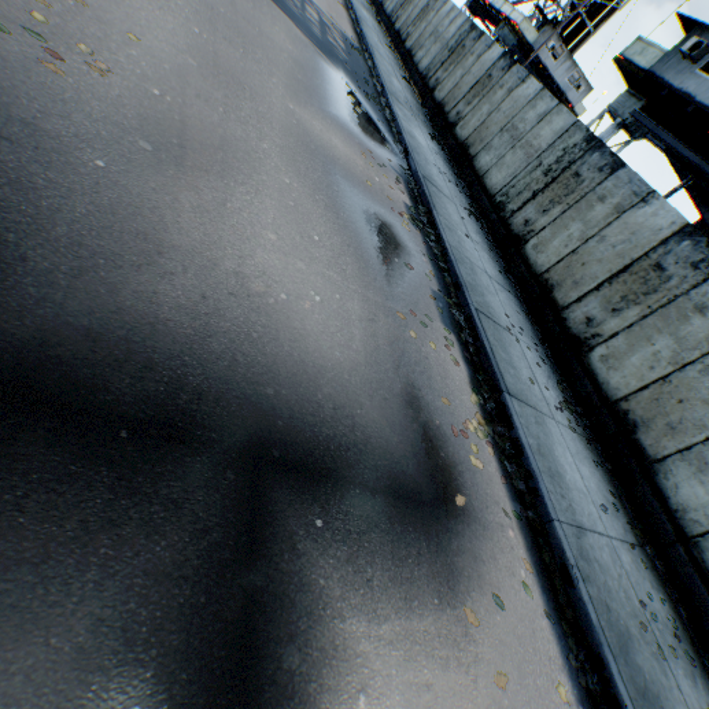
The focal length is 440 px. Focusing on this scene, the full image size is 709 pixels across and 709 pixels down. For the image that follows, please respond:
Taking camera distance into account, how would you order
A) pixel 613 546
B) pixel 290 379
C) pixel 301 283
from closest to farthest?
pixel 290 379 < pixel 301 283 < pixel 613 546

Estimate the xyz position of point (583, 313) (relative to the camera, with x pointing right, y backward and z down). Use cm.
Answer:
(485, -900, -88)

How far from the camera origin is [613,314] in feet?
27.8

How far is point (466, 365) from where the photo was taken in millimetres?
6397

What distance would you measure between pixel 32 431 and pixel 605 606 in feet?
18.1

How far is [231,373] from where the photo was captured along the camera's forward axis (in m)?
3.34

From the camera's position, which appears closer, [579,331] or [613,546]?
[613,546]

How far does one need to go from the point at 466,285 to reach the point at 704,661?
20.5 ft

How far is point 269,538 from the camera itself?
281 cm

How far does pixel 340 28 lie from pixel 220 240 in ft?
54.8

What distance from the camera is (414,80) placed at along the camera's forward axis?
1999cm

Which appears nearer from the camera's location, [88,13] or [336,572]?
[336,572]

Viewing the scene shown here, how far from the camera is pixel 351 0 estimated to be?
906 inches

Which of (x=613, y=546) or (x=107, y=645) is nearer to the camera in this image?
(x=107, y=645)

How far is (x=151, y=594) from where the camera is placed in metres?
2.24

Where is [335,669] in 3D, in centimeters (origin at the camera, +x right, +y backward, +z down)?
(-11, -262, 183)

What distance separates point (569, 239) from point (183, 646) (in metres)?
10.6

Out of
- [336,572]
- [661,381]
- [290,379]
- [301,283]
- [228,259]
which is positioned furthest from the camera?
[661,381]

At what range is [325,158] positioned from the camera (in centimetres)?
730

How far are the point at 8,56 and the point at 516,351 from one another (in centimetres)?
740

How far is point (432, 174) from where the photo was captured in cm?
1152

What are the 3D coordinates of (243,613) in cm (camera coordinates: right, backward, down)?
(-60, -246, 140)

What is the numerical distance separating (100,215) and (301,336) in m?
1.83
